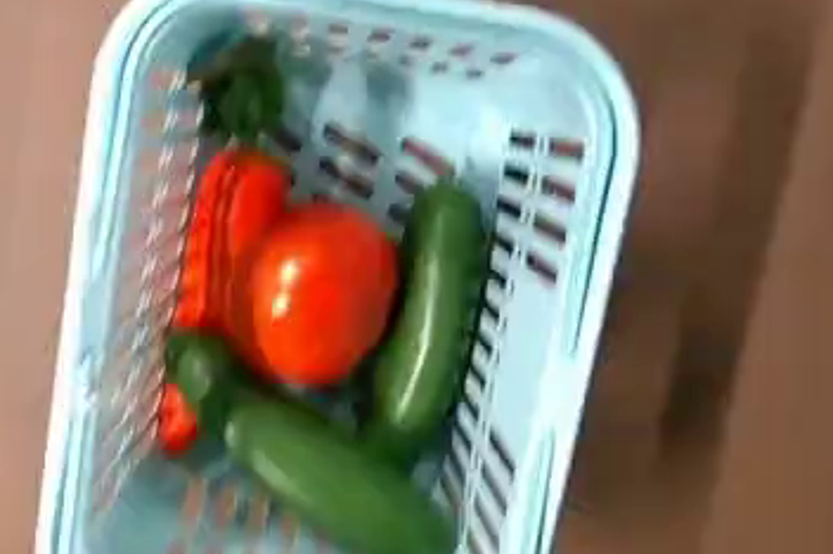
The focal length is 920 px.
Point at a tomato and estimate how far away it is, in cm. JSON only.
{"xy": [323, 292], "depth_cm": 42.3}
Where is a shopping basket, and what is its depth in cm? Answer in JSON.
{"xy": [124, 192], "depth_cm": 34.5}
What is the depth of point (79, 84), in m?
0.476
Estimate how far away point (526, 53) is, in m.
0.349
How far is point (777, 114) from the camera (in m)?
0.482
